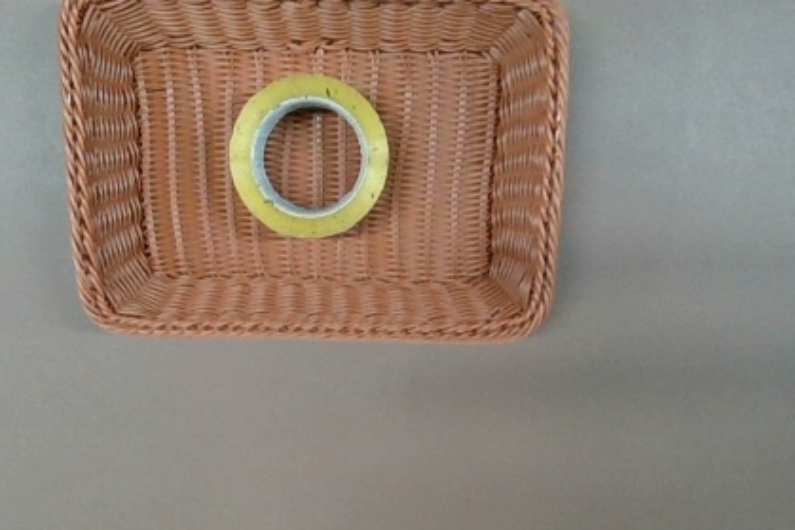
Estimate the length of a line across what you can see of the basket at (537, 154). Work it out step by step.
Actual size ≈ 34.8 cm
Edge pixels: (66, 150), (564, 163)
Apparent size = √((564 − 66)² + (163 − 150)²) = 498 px
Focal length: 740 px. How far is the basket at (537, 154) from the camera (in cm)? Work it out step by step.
Distance = focal length × actual size ÷ apparent size = 740 × 34.8 ÷ 498 = 51.7 cm
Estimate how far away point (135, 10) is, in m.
0.507
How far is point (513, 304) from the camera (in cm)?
55.1
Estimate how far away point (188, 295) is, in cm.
56.9
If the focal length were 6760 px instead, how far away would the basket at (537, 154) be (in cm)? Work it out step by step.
Distance = focal length × actual size ÷ apparent size = 6760 × 34.8 ÷ 498 = 472.4 cm
